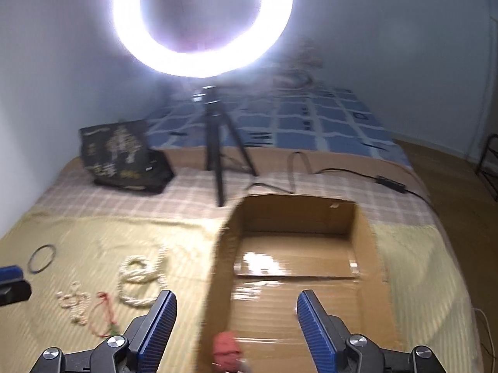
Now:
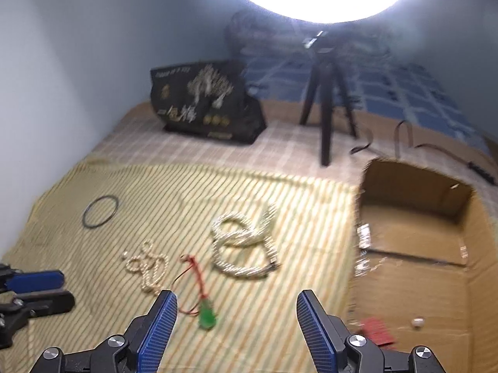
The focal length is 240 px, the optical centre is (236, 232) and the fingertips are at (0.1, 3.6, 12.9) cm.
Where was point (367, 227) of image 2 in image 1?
[248, 256]
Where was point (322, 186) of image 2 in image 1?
[210, 225]
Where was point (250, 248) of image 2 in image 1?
[148, 283]
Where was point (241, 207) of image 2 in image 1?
[144, 250]
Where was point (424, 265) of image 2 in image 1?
[308, 283]
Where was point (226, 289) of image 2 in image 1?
[128, 316]
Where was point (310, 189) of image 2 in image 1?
[200, 229]
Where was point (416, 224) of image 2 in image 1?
[300, 247]
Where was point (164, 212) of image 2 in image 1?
[88, 257]
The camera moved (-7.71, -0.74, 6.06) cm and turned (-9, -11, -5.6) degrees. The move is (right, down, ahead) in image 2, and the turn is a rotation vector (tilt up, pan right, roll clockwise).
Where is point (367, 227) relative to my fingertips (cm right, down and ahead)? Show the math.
Same point in image 1: (248, 256)
Lens distortion: too large to triangulate
Depth by eye ~ 24.3 cm
Right of the camera ~ 14.9 cm
Down from the camera ~ -0.6 cm
From the fingertips = (right, down, depth) - fingertips = (14.9, -0.6, 24.3) - (0.1, 3.6, 12.9) = (14.8, -4.2, 11.4) cm
Is that point where the fingertips would close? no
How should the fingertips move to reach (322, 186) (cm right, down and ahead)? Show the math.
Same point in image 1: (210, 225)
Lens distortion: too large to triangulate
Depth by eye ~ 29.3 cm
Right of the camera ~ 11.2 cm
Down from the camera ~ -6.1 cm
From the fingertips = (right, down, depth) - fingertips = (11.2, -6.1, 29.3) - (0.1, 3.6, 12.9) = (11.1, -9.7, 16.4) cm
Is that point where the fingertips would close? no
